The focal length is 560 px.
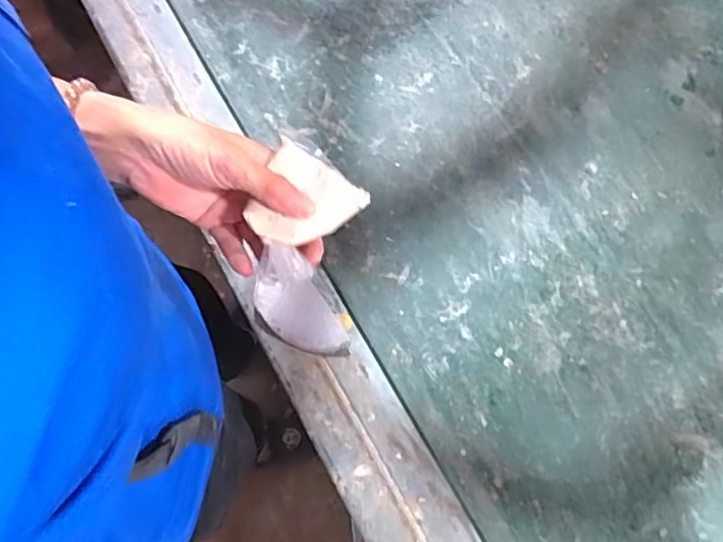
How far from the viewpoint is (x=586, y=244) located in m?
0.558

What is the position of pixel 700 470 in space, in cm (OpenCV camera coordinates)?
(30.0, 17.7, 48.6)

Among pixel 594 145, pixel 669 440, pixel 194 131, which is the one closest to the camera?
pixel 194 131

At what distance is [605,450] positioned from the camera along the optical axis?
1.617 ft

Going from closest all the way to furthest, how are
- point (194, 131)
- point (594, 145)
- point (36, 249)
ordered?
point (36, 249) < point (194, 131) < point (594, 145)

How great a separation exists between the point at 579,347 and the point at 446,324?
0.128 m

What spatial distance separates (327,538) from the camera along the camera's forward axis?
1.073 metres

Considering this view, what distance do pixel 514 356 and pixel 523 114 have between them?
26.7 centimetres

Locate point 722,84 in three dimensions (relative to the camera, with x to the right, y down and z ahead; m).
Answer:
(0.407, -0.211, 0.618)

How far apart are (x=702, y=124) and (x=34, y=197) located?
646 millimetres

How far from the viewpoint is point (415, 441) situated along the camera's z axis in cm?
50.1

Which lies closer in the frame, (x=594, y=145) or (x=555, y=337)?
(x=555, y=337)

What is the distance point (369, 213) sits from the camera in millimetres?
575

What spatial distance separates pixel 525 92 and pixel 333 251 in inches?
11.01

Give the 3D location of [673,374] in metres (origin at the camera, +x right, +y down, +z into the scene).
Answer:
(0.291, 0.096, 0.513)

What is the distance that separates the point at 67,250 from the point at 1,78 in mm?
76

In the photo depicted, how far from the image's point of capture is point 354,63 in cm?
63.8

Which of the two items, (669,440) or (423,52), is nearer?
(669,440)

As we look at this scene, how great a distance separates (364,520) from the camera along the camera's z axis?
0.484 meters

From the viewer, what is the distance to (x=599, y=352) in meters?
0.522

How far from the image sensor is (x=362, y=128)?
0.606 m

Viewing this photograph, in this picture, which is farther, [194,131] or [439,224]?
[439,224]

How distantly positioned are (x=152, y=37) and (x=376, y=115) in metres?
0.277
